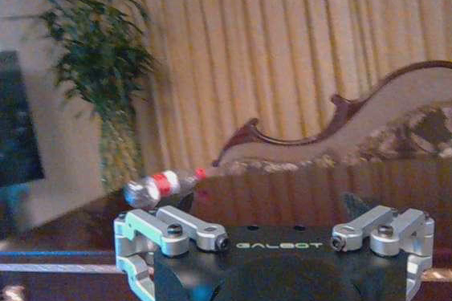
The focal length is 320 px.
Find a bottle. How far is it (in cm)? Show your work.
Location: (143, 193)
Endpoints: (125, 199), (206, 175)
Apparent span = sqrt((206 - 125)^2 + (199 - 175)^2) = 84 px
Real span ≈ 21.2 cm
Distance from the camera = focal length * real span / apparent span = 320 * 21.2 / 84 = 80.8 cm
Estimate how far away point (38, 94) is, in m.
2.618
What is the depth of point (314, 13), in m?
2.419
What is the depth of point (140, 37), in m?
2.876
